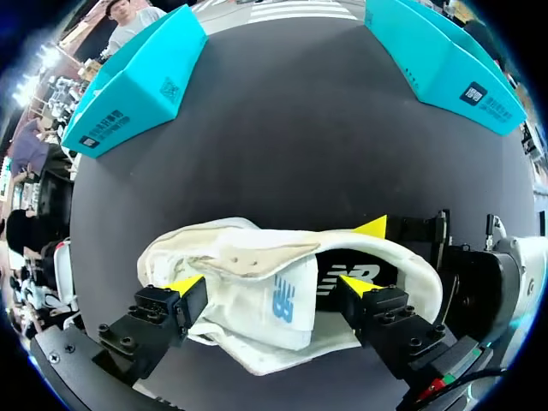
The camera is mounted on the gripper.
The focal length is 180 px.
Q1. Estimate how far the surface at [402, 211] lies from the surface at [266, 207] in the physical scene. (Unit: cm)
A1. 16.0 cm.

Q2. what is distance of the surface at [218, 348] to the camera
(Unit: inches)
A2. 7.5 in.

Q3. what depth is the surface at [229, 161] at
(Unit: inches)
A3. 8.7 in.

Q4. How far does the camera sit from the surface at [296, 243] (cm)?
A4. 10.5 cm.

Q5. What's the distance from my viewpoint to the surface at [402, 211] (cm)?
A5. 17.2 cm.

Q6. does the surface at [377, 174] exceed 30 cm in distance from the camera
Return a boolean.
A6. False

